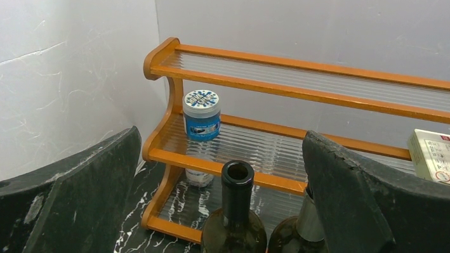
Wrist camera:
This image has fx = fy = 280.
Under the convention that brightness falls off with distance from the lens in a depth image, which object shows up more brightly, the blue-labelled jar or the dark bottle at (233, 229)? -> the dark bottle
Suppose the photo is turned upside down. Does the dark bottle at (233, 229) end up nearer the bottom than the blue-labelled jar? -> no
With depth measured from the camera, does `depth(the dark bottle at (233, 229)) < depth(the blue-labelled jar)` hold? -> yes
